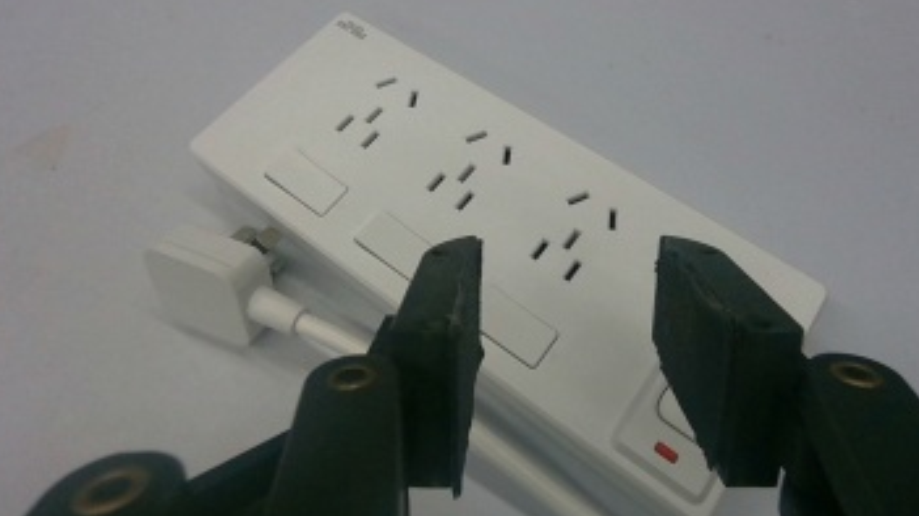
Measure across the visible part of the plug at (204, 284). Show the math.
Physical size ≈ 3.8 cm
Endpoints: (152, 283), (267, 287)
Size in pixels = √((267 - 152)² + (287 - 283)²) = 115 px
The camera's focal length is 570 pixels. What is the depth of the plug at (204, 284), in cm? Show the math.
Distance = focal length × physical size / size in pixels = 570 × 3.8 / 115 = 18.8 cm
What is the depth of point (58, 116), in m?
0.24
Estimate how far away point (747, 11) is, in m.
0.26
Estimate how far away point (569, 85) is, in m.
0.25
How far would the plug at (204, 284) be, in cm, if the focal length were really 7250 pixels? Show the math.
Distance = focal length × physical size / size in pixels = 7250 × 3.8 / 115 = 239.6 cm
